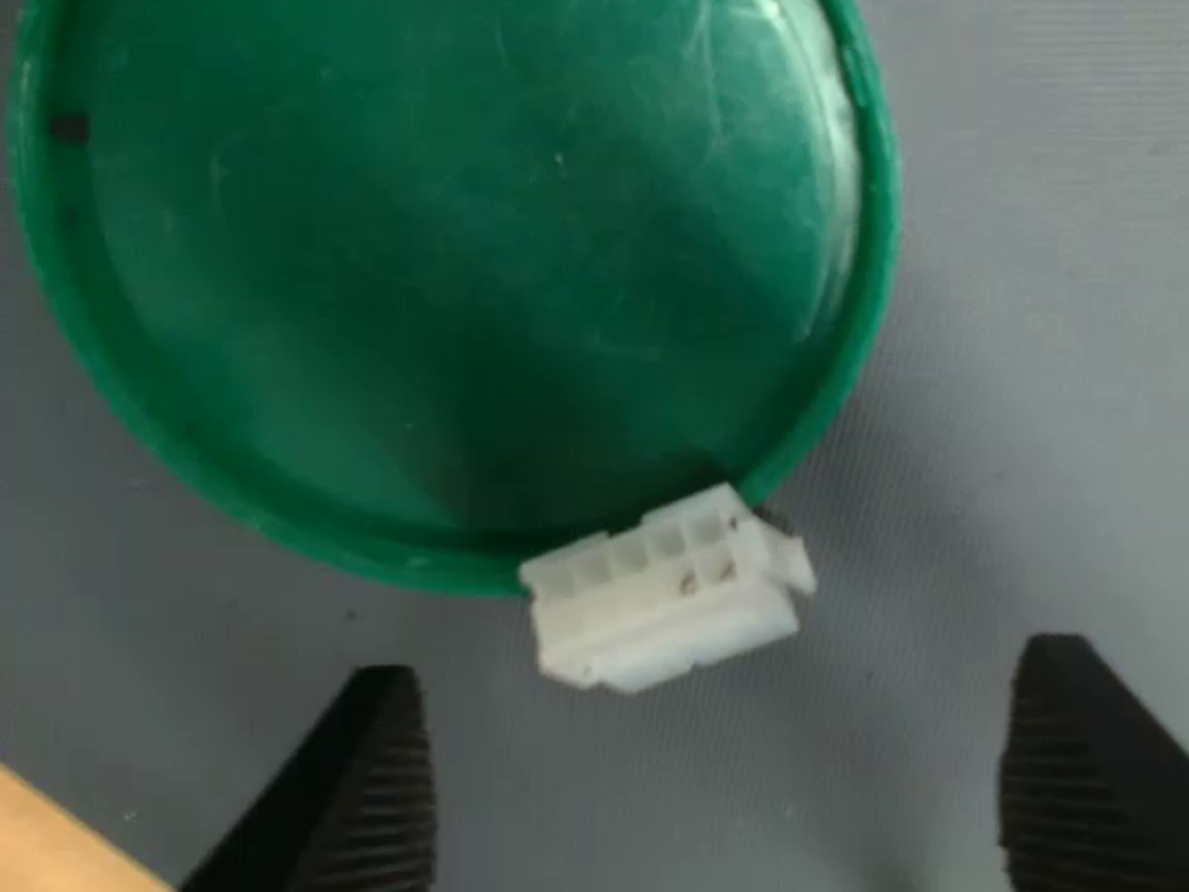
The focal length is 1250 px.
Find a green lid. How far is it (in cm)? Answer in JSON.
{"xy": [445, 214], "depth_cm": 12.6}
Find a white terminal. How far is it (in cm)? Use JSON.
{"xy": [662, 592], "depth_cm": 12.7}
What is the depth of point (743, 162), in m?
0.12
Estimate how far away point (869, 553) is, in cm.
14.8
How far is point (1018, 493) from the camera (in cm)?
14.3
